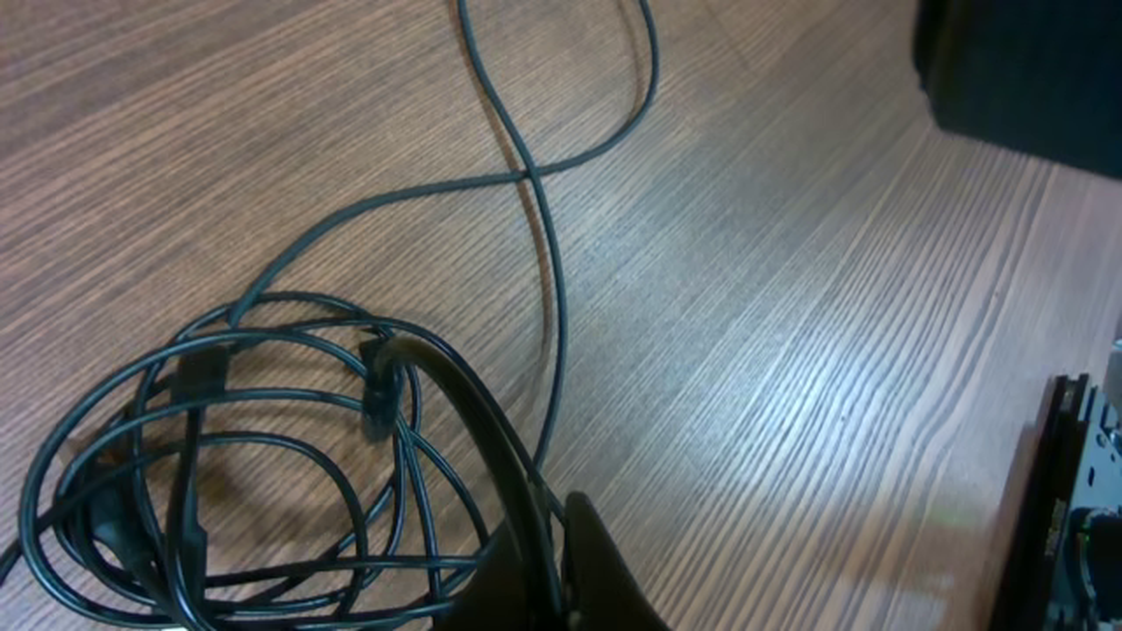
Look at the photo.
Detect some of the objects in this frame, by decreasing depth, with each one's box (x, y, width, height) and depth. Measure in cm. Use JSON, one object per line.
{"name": "black electronic device", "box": [0, 0, 664, 631], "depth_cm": 15.9}
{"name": "black coiled cable", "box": [0, 0, 659, 629], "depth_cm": 15.9}

